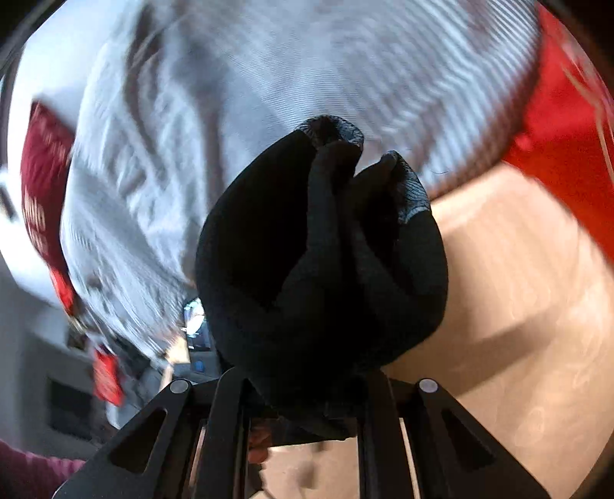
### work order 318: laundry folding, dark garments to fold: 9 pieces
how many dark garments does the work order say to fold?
the work order says to fold 9 pieces.

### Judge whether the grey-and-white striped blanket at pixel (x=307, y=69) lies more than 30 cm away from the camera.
no

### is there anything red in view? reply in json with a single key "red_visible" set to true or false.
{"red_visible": true}

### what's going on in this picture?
a gripper is holding up a bunched piece of dark fabric, with a striped cloth, some red fabric and a tan surface blurred behind it.

